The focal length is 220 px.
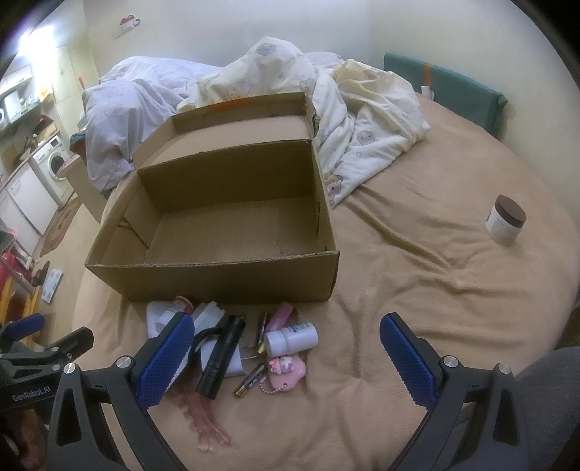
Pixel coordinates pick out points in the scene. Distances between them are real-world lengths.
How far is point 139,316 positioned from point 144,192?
19.5 centimetres

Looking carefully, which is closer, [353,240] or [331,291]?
[331,291]

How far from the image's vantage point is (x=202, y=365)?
18.4 centimetres

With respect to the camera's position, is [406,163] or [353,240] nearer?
[353,240]

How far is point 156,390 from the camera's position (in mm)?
62

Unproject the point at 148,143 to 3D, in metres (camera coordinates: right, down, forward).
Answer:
(-0.247, -0.191, 0.302)

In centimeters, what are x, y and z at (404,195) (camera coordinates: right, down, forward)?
(18.9, -9.2, 32.0)

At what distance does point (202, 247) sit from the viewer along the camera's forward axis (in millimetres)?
302

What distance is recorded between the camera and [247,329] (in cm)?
22.6

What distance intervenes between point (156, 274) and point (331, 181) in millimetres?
290

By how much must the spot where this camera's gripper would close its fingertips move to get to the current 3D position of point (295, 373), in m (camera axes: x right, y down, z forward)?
(0.005, 0.077, 0.056)

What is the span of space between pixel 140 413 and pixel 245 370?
17.3 cm

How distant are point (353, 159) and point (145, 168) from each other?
0.34 meters

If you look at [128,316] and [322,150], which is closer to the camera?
[128,316]

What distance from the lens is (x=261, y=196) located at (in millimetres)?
338

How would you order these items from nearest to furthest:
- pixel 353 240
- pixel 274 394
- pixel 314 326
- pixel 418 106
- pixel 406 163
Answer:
pixel 274 394
pixel 314 326
pixel 353 240
pixel 406 163
pixel 418 106

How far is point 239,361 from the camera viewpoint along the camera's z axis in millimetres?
190

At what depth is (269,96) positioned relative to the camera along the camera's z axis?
0.35 metres

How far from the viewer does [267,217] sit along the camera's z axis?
0.32 metres

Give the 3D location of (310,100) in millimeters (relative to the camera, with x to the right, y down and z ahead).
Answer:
(36, -248, 306)

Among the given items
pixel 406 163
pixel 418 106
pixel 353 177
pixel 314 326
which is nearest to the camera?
pixel 314 326

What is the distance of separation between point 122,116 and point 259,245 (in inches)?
20.97

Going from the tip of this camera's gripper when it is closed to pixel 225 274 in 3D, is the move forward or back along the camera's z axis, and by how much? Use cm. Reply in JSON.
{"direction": "forward", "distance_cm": 5.1}

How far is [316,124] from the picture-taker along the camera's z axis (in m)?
0.26

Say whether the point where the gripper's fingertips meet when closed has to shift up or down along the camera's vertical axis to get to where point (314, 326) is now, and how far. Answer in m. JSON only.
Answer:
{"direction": "down", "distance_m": 0.041}

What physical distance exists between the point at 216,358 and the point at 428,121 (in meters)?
0.85

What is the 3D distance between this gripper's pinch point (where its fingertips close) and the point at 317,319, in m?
0.11
